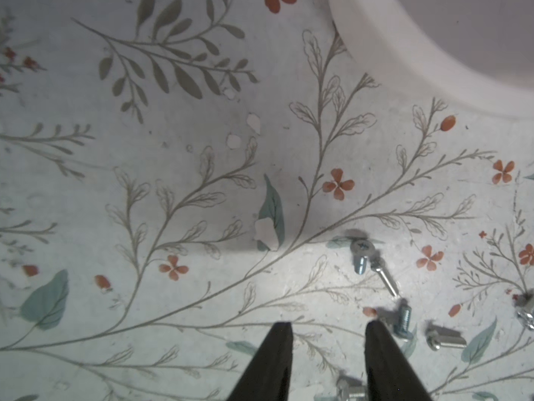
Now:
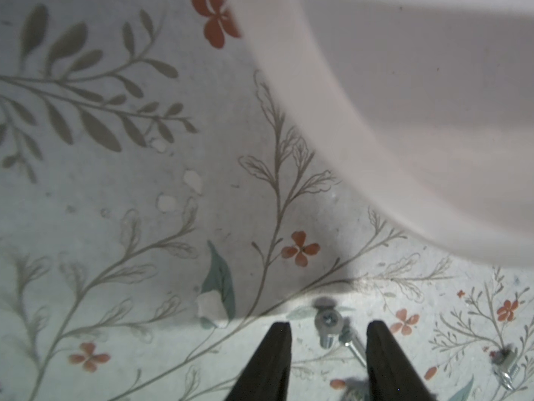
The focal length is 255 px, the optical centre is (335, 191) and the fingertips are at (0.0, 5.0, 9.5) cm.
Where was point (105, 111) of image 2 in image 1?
[191, 66]
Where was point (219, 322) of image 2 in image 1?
[271, 246]
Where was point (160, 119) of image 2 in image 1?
[231, 72]
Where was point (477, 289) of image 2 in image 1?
[498, 231]
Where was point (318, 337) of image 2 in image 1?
[352, 265]
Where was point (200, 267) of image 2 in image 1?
[258, 196]
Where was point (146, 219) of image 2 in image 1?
[218, 154]
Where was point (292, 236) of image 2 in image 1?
[331, 173]
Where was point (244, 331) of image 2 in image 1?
[291, 255]
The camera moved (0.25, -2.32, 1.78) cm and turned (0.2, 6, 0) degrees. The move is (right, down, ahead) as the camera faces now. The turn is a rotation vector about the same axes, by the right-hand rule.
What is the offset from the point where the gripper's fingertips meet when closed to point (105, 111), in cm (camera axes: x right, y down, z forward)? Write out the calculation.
Match in image 1: (191, 66)
Lens distortion: small, but non-square pixels can throw off triangulation
Estimated depth ≈ 7.7 cm
Right of the camera = (x − centre x) × depth / focal length = (105 − 335) × 7.7 / 255 = -6.9 cm
Down from the camera = (y − centre y) × depth / focal length = (111 − 191) × 7.7 / 255 = -2.4 cm
Offset = (right, down, depth) − fingertips = (-6.9, -2.4, 7.7) − (0.0, 5.0, 9.5) = (-6.9, -7.4, -1.8) cm
Between the fingers? no
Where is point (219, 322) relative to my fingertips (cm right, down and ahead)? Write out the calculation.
Match in image 1: (271, 246)
Lens distortion: small
Without the rotation = (271, 246) rotated by (-0.2, -6, 0) degrees = (242, 249)
Parallax in y = 249 − 322 = -73 px
Pixels from centre = 249 − 191 = 58 px
Depth = (focal length × move down − pixels from centre × move ahead) / parallax = (255 × (-2.32) − 58 × 1.78) / (-73) = (-591.6 − 103.24) / (-73) = -694.84 / (-73) = 9.5 cm
Right of the camera ≈ -4.3 cm
Down from the camera ≈ 4.6 cm
Offset = (right, down, depth) − fingertips = (-4.3, 4.6, 9.5) − (0.0, 5.0, 9.5) = (-4.3, -0.4, 0.0) cm
Between the fingers? maybe
